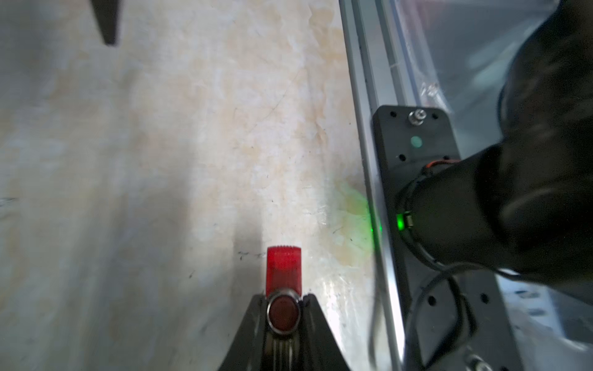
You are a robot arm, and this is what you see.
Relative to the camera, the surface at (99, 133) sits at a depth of 6.4 inches.
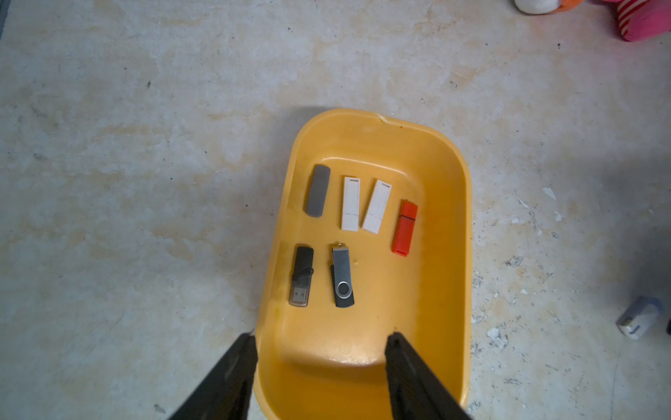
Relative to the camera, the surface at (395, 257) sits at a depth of 10.0 inches.
